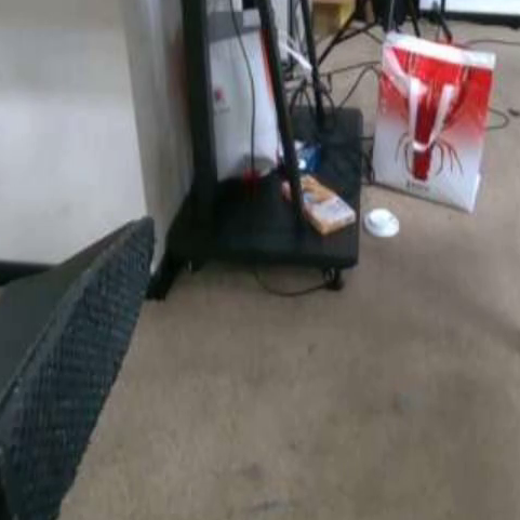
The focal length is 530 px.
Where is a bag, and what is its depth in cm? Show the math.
Position in the image: (435, 84)
Opposite edges: (378, 115), (485, 129)
Span in pixels = sqrt((485 - 378)^2 + (129 - 115)^2) = 108 px
True span ≈ 27.5 cm
Distance from the camera = focal length * true span / span in pixels = 530 * 27.5 / 108 = 135.0 cm
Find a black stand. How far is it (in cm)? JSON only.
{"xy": [236, 220], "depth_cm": 117.3}
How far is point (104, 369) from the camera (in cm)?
9.1
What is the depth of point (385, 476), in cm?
80.5
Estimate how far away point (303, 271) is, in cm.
117.3
